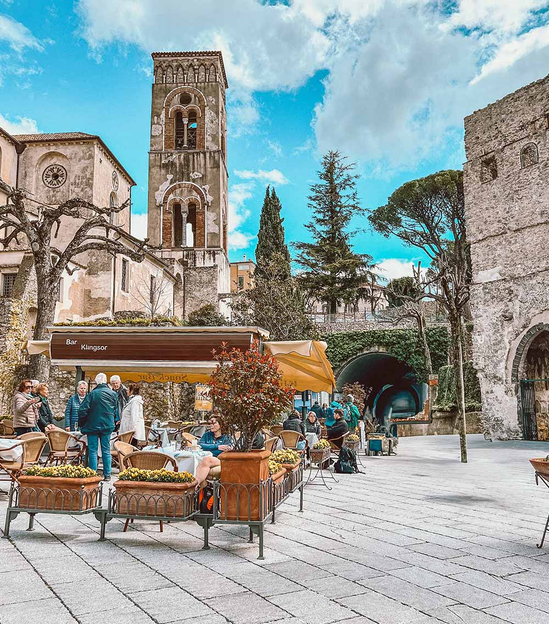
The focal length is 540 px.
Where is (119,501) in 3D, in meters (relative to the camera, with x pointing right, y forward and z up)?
(-1.44, 5.05, -1.77)

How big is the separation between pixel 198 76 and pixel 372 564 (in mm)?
40623

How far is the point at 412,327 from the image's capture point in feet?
89.6

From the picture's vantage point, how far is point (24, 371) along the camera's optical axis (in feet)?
59.5

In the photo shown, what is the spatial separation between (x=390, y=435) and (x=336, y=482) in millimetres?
9387

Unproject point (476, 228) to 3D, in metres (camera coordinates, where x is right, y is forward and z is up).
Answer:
(7.15, 19.09, 2.94)

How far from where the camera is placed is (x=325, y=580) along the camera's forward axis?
3.91 m

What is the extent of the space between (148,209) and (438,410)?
81.5 ft

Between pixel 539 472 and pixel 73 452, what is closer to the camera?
pixel 539 472

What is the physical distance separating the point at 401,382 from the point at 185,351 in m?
26.2

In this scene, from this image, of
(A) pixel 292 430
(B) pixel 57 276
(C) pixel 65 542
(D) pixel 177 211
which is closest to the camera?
(C) pixel 65 542

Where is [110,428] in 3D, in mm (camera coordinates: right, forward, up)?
(-2378, 7812, -1679)

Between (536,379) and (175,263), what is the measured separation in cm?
2401

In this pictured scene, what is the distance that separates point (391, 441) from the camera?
46.8 feet

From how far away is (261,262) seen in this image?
34.0m

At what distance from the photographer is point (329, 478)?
9.52m

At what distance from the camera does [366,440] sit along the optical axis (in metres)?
16.0

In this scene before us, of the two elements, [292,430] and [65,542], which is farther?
[292,430]

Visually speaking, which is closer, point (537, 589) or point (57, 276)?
point (537, 589)

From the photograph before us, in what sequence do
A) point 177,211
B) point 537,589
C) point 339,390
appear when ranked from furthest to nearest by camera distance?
point 177,211 → point 339,390 → point 537,589

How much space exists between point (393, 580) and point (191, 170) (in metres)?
36.6

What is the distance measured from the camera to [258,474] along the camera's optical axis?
15.8 feet

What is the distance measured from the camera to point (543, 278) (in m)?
17.2
